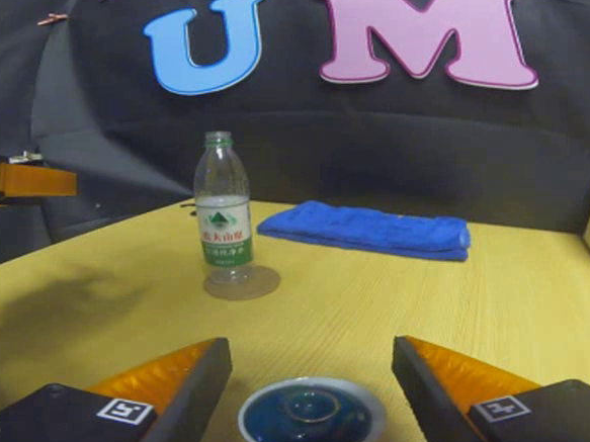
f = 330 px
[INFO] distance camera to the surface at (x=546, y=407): 0.057 m
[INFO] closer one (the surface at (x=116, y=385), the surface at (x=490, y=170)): The surface at (x=116, y=385)
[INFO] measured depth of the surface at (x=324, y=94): 0.600 m
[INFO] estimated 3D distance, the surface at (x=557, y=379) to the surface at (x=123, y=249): 0.690 m
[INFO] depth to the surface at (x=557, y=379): 0.190 m
